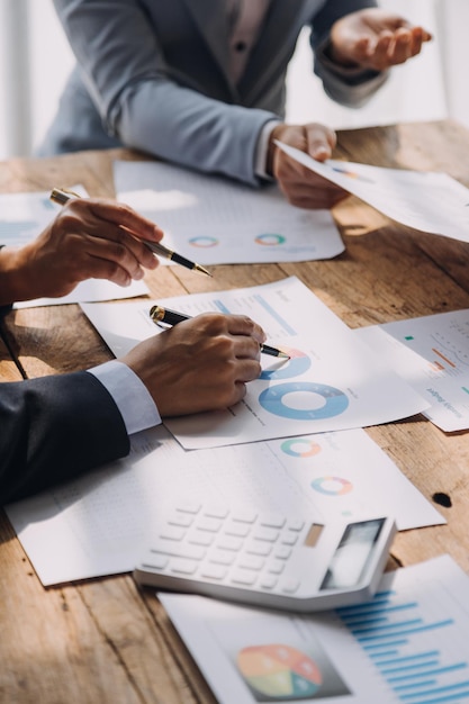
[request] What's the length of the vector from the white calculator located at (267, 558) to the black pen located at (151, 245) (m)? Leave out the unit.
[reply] 0.368
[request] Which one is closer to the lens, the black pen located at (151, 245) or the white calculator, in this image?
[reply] white calculator
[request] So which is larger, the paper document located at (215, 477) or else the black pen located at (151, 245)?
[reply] paper document
